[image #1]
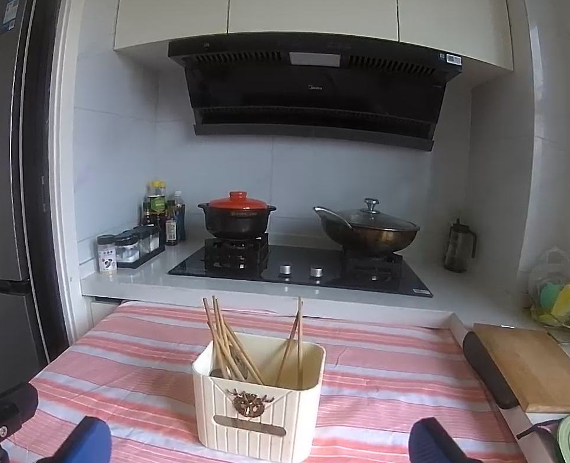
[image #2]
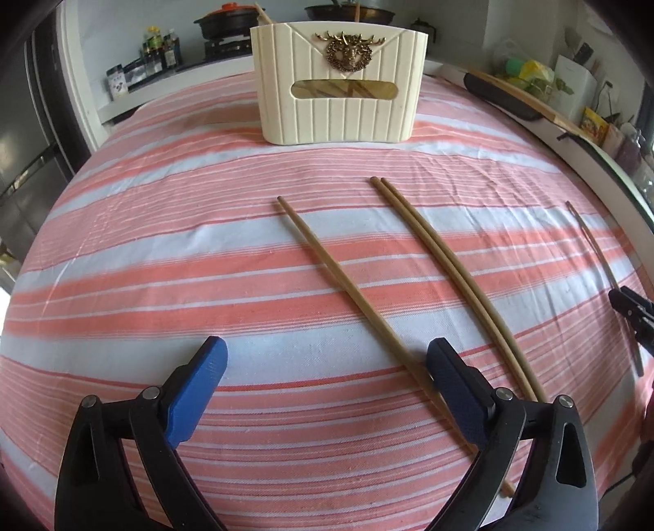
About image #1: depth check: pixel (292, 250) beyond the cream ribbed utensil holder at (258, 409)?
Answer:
yes
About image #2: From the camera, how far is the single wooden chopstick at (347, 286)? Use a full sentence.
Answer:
The single wooden chopstick at (347, 286) has a depth from the camera of 0.131m.
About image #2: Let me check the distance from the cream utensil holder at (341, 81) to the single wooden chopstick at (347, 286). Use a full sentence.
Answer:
distance from the cream utensil holder at (341, 81) to the single wooden chopstick at (347, 286) is roughly 0.176m
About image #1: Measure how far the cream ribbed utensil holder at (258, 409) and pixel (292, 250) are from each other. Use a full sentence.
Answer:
Between the cream ribbed utensil holder at (258, 409) and pixel (292, 250), the distance is 0.949m.
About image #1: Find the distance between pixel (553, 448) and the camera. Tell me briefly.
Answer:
The depth of pixel (553, 448) is 0.325m.
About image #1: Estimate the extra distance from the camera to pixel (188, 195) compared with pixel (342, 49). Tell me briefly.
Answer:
Measured from the camera, pixel (188, 195) sits behind pixel (342, 49) by 0.482m.
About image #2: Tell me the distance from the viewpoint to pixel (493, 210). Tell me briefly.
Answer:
From the lens, pixel (493, 210) is about 0.174m away.
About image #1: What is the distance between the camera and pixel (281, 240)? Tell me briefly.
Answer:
Pixel (281, 240) has a depth from the camera of 1.433m.
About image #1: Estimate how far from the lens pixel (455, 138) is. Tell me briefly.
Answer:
The image puts pixel (455, 138) at a depth of 1.302m.
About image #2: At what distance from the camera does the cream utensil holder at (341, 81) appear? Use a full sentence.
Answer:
The estimated depth of the cream utensil holder at (341, 81) from the camera is 0.173m.
